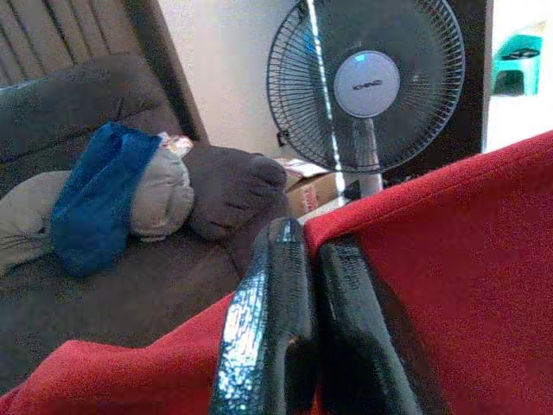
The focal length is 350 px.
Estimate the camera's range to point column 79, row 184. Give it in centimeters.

85.5 cm

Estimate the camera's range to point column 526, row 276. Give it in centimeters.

9.7 cm

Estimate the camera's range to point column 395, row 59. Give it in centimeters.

61.7 cm

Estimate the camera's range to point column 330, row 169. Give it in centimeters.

68.6 cm

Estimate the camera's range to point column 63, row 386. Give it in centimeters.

9.0 cm

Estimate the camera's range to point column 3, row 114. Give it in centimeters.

104.3 cm

